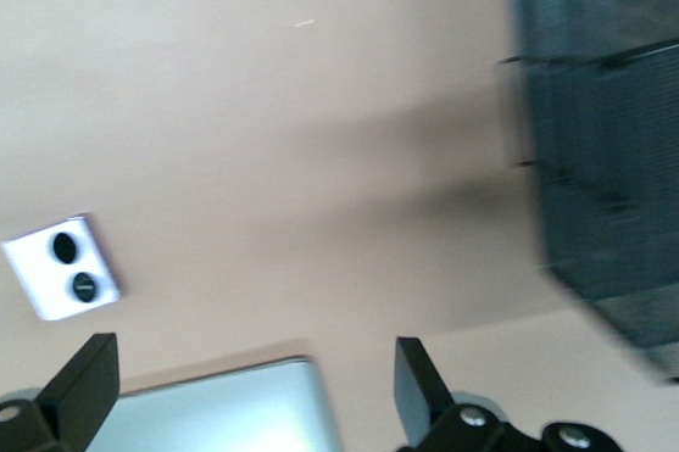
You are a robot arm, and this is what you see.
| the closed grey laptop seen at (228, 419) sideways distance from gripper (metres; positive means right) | -0.049 |
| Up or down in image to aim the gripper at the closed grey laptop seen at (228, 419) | down |
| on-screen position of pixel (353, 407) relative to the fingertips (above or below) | below |
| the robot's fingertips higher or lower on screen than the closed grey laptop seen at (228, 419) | higher |
